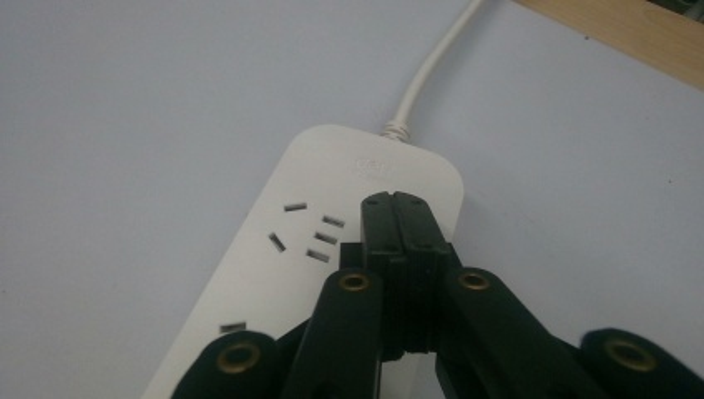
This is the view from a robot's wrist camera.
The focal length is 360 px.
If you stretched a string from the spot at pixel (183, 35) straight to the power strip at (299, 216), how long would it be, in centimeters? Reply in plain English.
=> Straight-line distance, the spot at pixel (183, 35) to the power strip at (299, 216): 16.7cm.
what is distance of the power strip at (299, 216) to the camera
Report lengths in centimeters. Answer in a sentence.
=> The estimated depth of the power strip at (299, 216) from the camera is 12.2cm.
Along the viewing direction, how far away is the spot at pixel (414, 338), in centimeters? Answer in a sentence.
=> Seen from the camera, the spot at pixel (414, 338) lies at a depth of 7.5cm.
